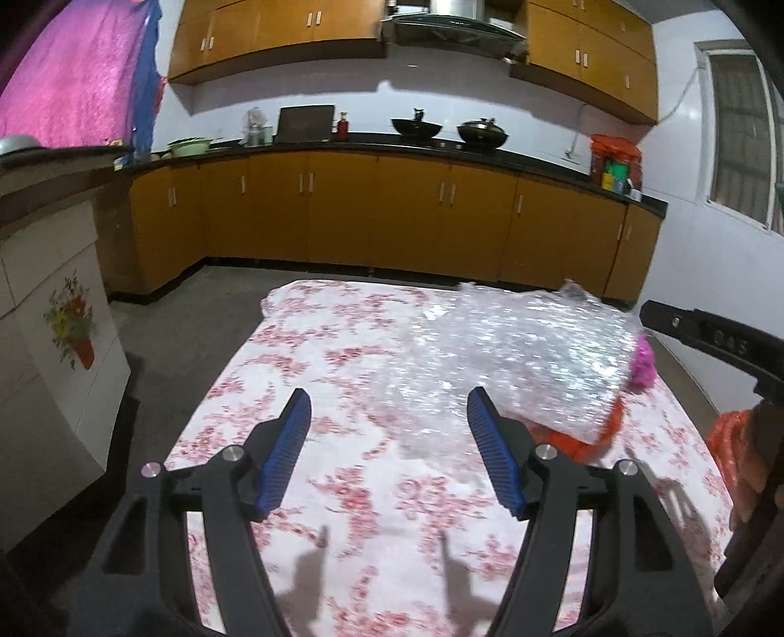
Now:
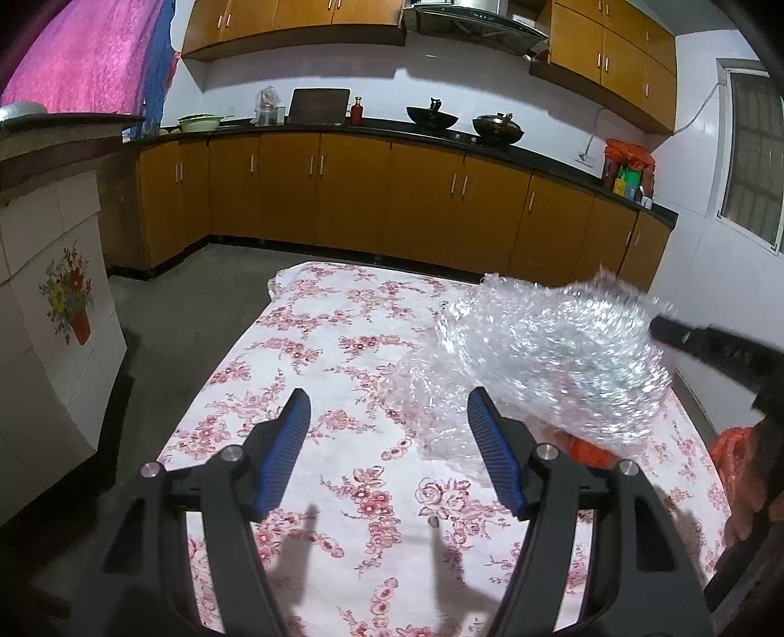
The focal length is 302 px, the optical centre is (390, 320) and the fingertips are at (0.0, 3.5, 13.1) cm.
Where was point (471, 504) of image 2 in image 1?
[447, 498]
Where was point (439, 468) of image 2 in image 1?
[416, 466]
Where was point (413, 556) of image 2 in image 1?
[390, 547]
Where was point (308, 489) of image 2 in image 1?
[295, 487]
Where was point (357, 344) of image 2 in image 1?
[341, 355]
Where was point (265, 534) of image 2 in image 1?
[258, 528]
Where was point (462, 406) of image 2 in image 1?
[439, 408]
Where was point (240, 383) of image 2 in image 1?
[234, 396]
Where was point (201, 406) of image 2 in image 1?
[199, 418]
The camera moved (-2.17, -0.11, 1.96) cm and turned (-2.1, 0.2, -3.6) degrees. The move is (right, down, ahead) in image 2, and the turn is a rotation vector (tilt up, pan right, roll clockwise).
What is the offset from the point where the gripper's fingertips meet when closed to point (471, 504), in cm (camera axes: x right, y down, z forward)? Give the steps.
In image 1: (447, 498)
Lens distortion: too large to triangulate
Depth by eye ≈ 16.4 cm
Right of the camera ≈ 5.2 cm
Down from the camera ≈ 12.0 cm
Offset = (right, down, depth) − fingertips = (5.2, 12.0, 16.4) − (0.0, 3.5, 13.1) = (5.2, 8.5, 3.3) cm
Between the fingers? no
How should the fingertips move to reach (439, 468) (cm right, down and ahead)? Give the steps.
In image 1: (416, 466)
Lens distortion: too large to triangulate
Depth by eye ≈ 18.8 cm
Right of the camera ≈ 3.4 cm
Down from the camera ≈ 10.2 cm
Offset = (right, down, depth) − fingertips = (3.4, 10.2, 18.8) − (0.0, 3.5, 13.1) = (3.4, 6.7, 5.7) cm
Between the fingers? no
